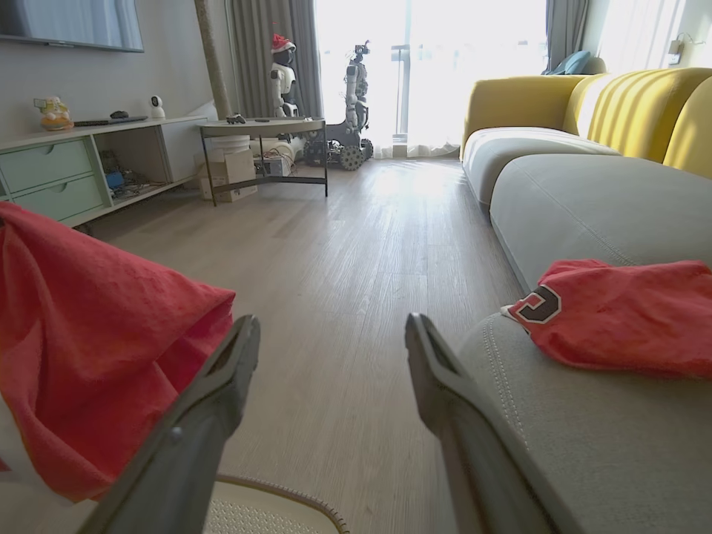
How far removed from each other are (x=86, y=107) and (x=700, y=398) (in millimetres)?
2693

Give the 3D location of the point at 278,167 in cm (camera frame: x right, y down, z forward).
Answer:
(-63.6, -81.1, 294.9)

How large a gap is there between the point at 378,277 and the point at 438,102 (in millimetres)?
3047

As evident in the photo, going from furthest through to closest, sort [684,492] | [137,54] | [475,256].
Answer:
[137,54] > [475,256] > [684,492]

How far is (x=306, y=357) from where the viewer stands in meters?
0.954

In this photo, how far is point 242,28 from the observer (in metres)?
3.549

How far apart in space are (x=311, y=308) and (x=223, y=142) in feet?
5.444

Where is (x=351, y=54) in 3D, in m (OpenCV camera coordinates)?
(-0.041, -1.879, 3.234)

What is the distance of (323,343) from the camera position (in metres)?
1.003

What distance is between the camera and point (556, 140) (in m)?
1.772

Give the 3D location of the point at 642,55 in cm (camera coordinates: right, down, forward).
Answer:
(172.3, -127.2, 227.8)

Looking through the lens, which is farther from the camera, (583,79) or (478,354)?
(583,79)

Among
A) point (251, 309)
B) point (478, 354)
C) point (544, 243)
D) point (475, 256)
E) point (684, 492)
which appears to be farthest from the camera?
point (475, 256)

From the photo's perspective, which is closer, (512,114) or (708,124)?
(708,124)

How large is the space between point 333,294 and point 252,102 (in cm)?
326.1

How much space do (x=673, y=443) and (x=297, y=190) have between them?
2.561m

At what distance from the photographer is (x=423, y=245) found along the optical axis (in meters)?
1.645

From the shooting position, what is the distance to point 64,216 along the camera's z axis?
1.497 meters

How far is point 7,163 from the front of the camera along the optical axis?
124.2 centimetres

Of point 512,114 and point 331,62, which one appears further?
point 331,62

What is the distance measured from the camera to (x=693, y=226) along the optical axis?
717mm

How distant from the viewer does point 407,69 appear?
3711 mm

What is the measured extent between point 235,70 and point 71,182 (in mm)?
2733
